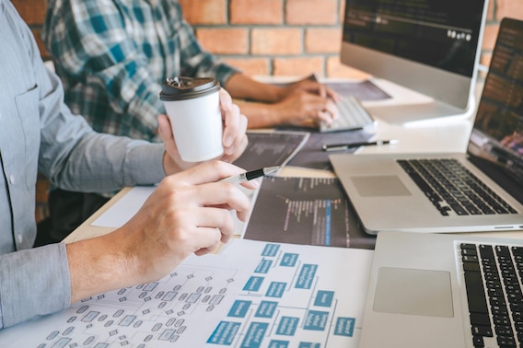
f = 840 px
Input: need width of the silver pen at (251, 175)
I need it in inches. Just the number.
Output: 0.4
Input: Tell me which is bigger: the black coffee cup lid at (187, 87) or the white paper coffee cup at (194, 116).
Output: white paper coffee cup
